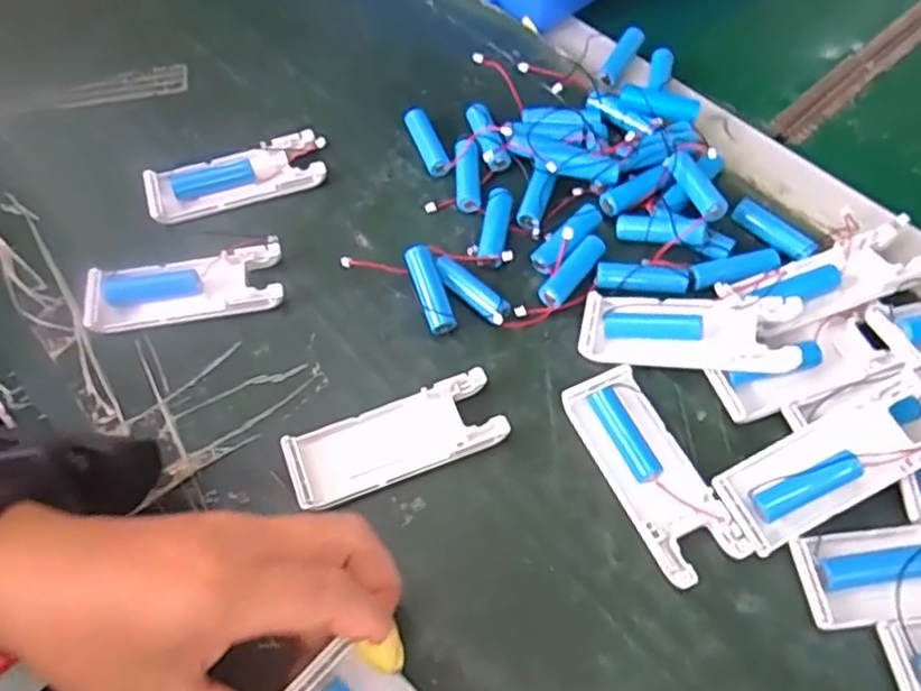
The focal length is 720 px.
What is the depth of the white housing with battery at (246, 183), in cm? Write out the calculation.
Edges: (144, 193), (326, 146)
Real span ≈ 11.6 cm
Span in pixels = √((326 − 144)² + (193 − 146)²) = 188 px
Depth = focal length × real span / span in pixels = 720 × 11.6 / 188 = 44.4 cm
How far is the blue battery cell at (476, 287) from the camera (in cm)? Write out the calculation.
Edges: (435, 261), (506, 317)
Real span ≈ 5.0 cm
Span in pixels = √((506 − 435)² + (317 − 261)²) = 90 px
Depth = focal length × real span / span in pixels = 720 × 5.0 / 90 = 40.0 cm
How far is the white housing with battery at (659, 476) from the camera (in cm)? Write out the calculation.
Edges: (563, 391), (697, 584)
Real span ≈ 11.2 cm
Span in pixels = √((697 − 563)² + (584 − 391)²) = 235 px
Depth = focal length × real span / span in pixels = 720 × 11.2 / 235 = 34.3 cm
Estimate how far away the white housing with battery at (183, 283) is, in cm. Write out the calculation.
Edges: (83, 320), (282, 285)
Real span ≈ 11.4 cm
Span in pixels = √((282 − 83)² + (320 − 285)²) = 202 px
Depth = focal length × real span / span in pixels = 720 × 11.4 / 202 = 40.6 cm
